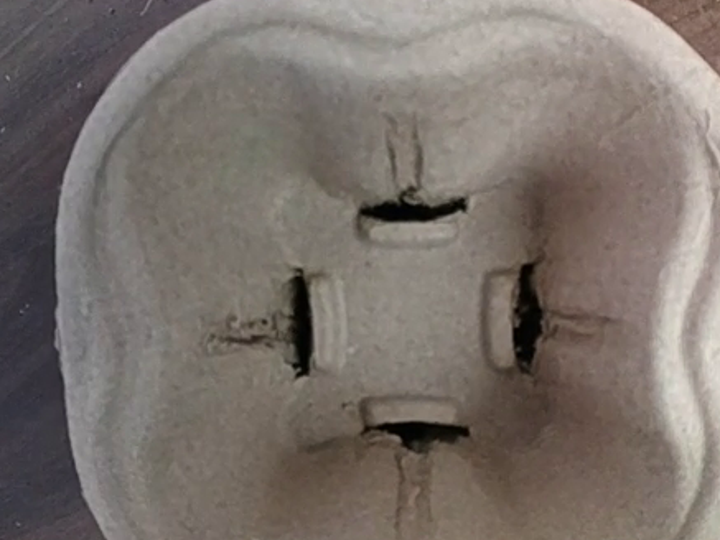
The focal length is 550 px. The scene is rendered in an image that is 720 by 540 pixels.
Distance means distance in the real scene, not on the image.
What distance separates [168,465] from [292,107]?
5.6 centimetres

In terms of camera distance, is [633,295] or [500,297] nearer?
[633,295]

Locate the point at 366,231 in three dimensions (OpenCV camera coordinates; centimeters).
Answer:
(0.1, -0.7, 10.2)

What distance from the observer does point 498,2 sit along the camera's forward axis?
66 mm

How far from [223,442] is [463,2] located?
0.074 meters

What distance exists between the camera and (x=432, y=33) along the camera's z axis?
0.068 meters

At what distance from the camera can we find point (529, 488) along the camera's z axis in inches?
3.11

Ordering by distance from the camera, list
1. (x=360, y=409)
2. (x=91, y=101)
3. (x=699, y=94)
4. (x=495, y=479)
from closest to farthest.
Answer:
1. (x=699, y=94)
2. (x=495, y=479)
3. (x=360, y=409)
4. (x=91, y=101)

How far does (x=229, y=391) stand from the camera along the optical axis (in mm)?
88

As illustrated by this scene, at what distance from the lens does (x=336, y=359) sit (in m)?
0.105

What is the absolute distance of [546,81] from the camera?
7.2cm

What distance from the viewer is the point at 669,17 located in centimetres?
16.2

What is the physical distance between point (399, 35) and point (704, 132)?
4.3 cm

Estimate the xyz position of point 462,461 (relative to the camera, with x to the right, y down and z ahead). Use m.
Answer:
(0.017, 0.032, 0.086)

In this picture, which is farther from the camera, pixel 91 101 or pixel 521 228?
pixel 91 101

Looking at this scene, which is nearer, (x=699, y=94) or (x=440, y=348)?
(x=699, y=94)

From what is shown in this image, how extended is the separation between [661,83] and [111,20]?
208mm

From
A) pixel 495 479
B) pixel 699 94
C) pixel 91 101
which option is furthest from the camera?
pixel 91 101

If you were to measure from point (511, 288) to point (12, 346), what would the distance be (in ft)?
0.670

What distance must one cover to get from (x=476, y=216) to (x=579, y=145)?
25 mm

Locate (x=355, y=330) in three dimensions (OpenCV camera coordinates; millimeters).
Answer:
(-1, 11, 104)

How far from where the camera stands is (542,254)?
0.094 metres

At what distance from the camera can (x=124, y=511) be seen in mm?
72
